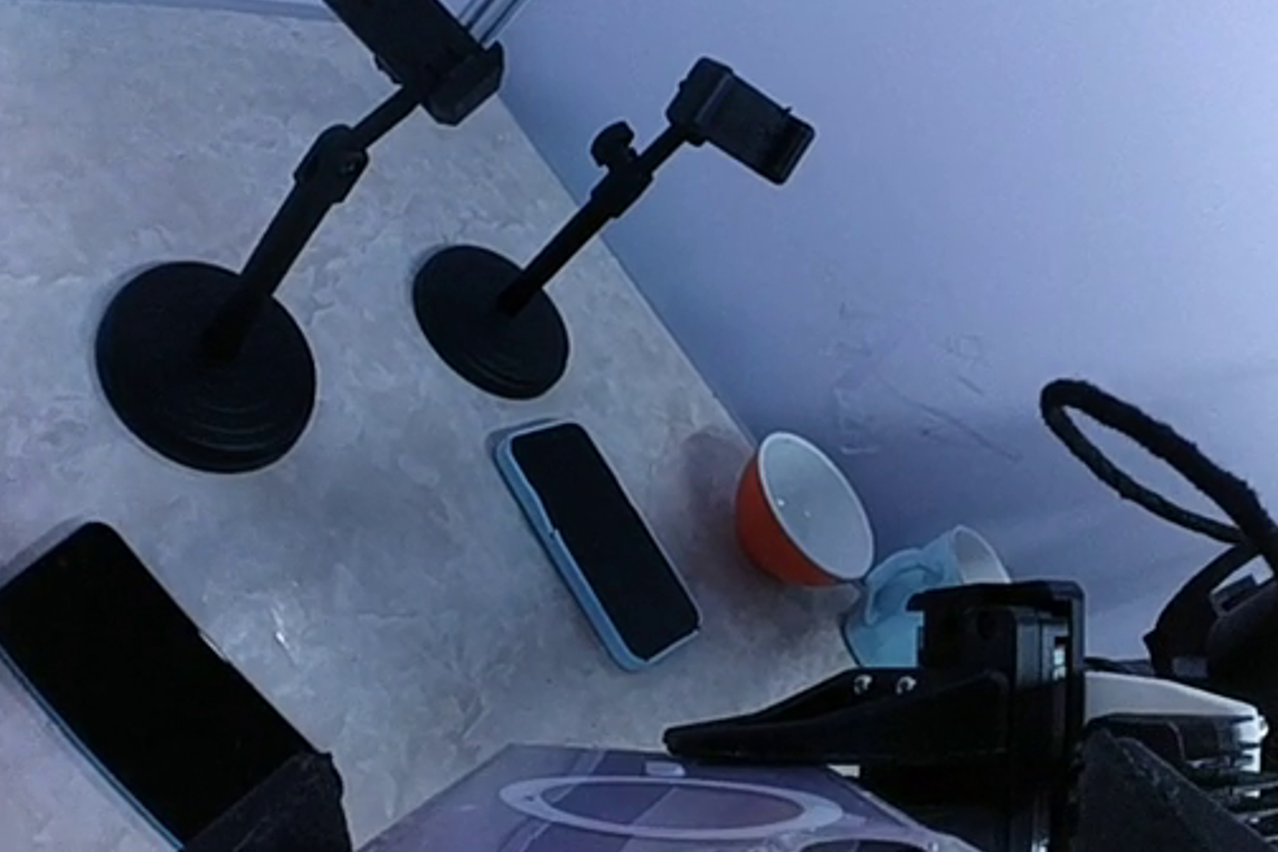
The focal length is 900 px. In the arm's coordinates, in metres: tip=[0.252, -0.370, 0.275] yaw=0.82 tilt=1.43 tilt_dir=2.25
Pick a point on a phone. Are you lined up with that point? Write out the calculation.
Phone: pixel (607, 554)
Going straight down, the gripper lands: below the picture
Error right in the picture ≈ 0.156 m
Error up in the picture ≈ 0.285 m
Picture right, in the arm's axes = (cos(yaw), sin(yaw)) = (cos(0.82), sin(0.82)) = (0.682, 0.731)
Picture up, in the arm's axes = (-sin(yaw), cos(yaw)) = (-0.731, 0.682)
Move = error right · picture right + error up · picture up = 0.156 · (0.682, 0.731) + 0.285 · (-0.731, 0.682) = (-0.102, 0.308) m
Goal = tip + move = (0.252, -0.370) + (-0.102, 0.308) = (0.150, -0.062) m
Length of the move = √((-0.102)² + 0.308²) = 0.324 m
Lined up (within 0.02 m)? 0.324 ≥ 0.02, so no
